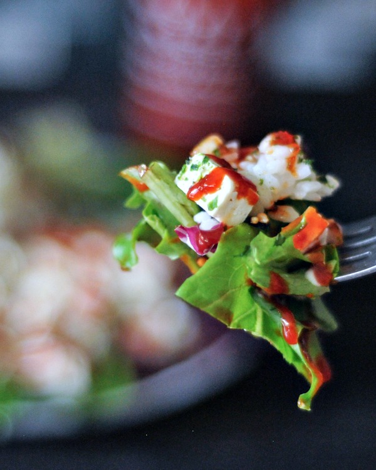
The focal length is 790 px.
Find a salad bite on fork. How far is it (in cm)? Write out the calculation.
Location: (247, 240)
Edges: (185, 163), (329, 375)
Size in the image = √((329 - 185)² + (375 - 163)²) = 256 px
Actual size ≈ 6.0 cm
Distance = focal length × actual size / size in the image = 790 × 6.0 / 256 = 18.5 cm
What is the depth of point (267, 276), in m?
0.18
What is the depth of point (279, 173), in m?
0.18
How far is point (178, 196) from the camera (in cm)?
18.8
